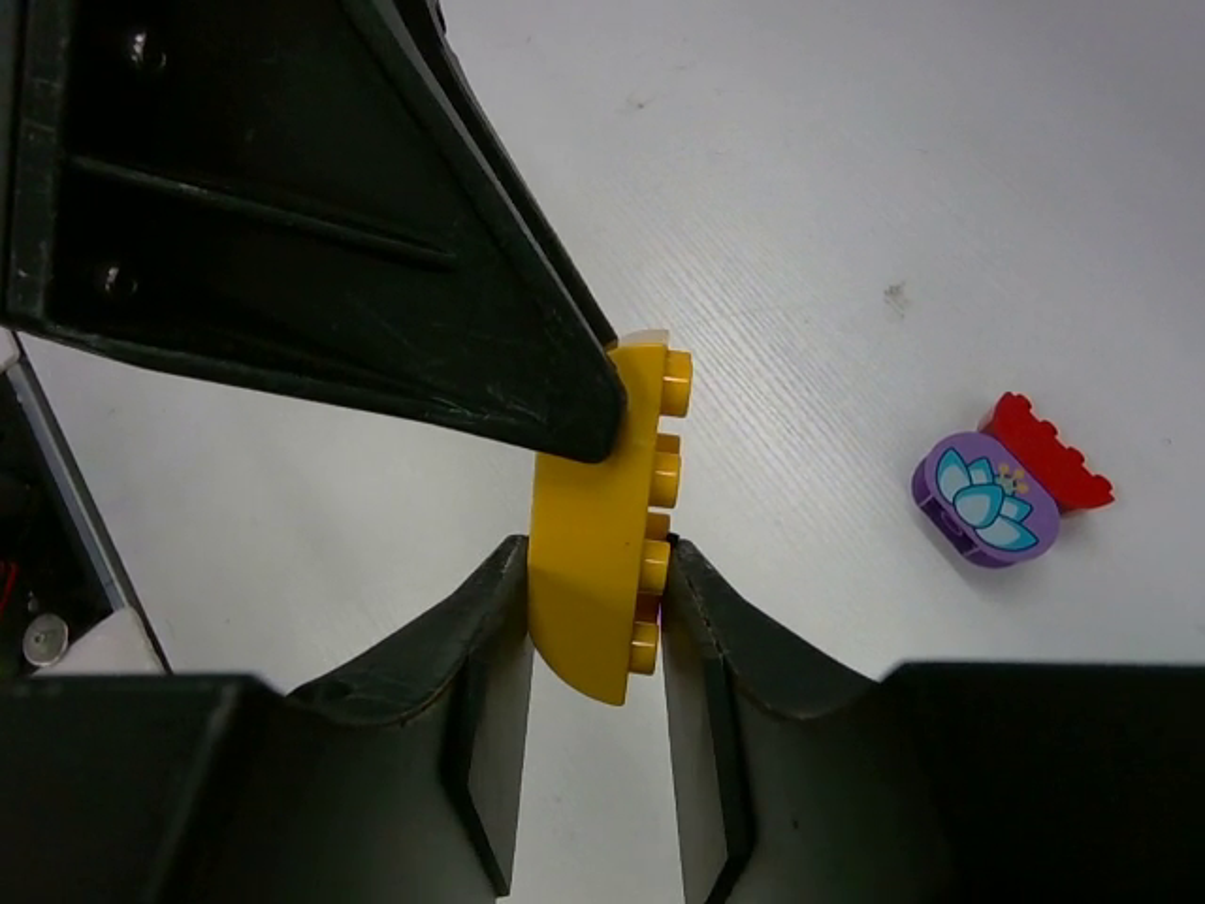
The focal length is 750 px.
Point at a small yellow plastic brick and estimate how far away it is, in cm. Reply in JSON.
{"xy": [595, 550], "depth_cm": 12.5}
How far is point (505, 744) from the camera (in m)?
0.097
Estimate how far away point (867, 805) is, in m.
0.037
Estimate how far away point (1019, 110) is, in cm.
39.6
